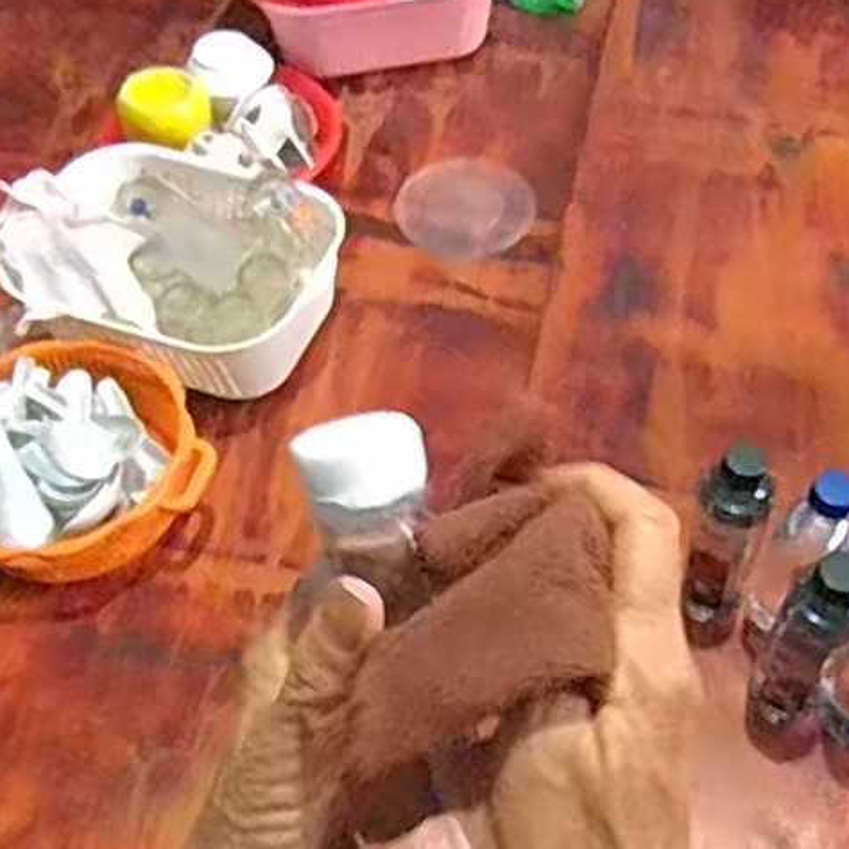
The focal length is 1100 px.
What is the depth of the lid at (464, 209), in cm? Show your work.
Edges: (392, 209), (536, 209)
True size ≈ 15.3 cm
Apparent size = 536 − 392 = 144 px
Distance = focal length × true size / apparent size = 1100 × 15.3 / 144 = 116.9 cm
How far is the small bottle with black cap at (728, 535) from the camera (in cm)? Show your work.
Edges: (742, 445), (713, 646)
True size ≈ 15.1 cm
Apparent size = √((742 − 713)² + (646 − 445)²) = 203 px
Distance = focal length × true size / apparent size = 1100 × 15.1 / 203 = 81.8 cm
